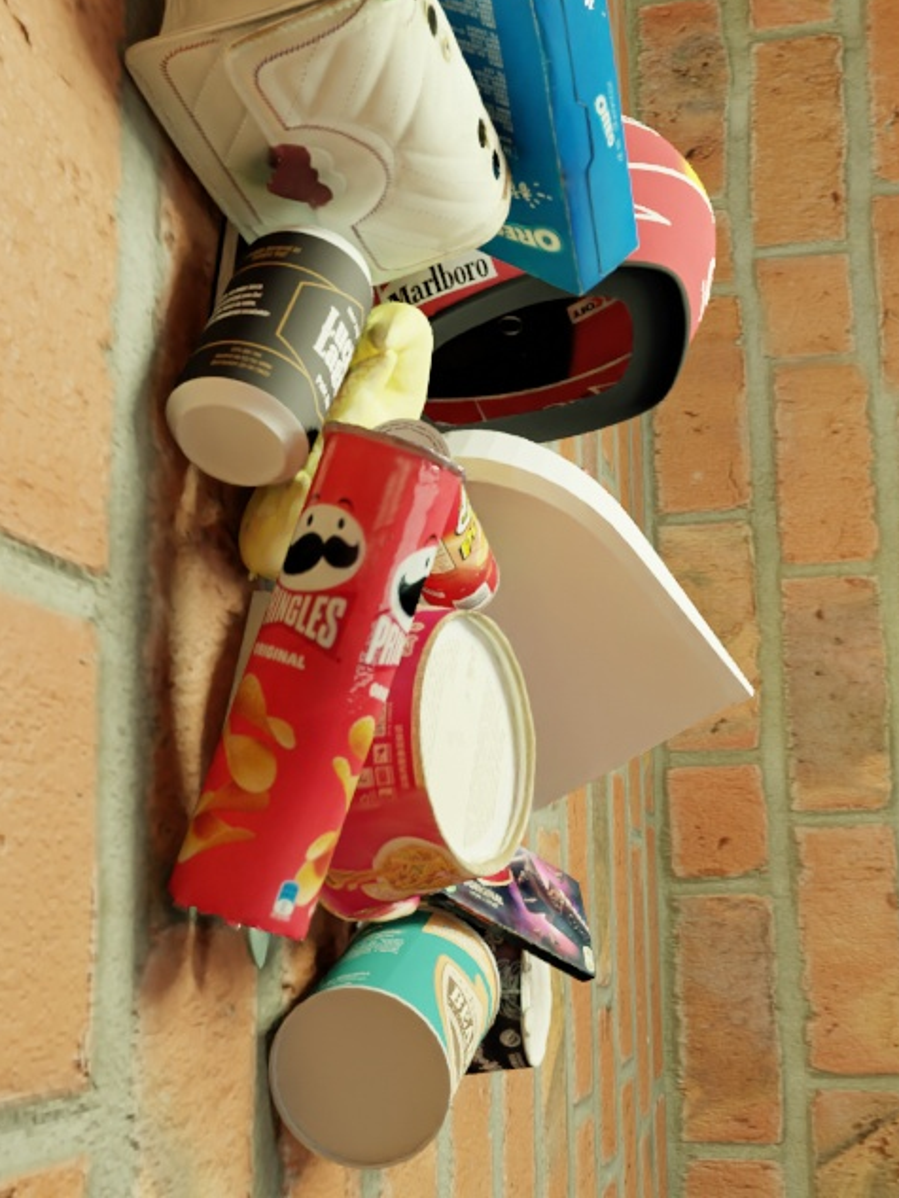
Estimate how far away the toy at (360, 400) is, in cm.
93.9
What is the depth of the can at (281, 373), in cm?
85.6
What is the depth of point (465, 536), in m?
0.943
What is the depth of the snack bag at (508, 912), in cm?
107.3
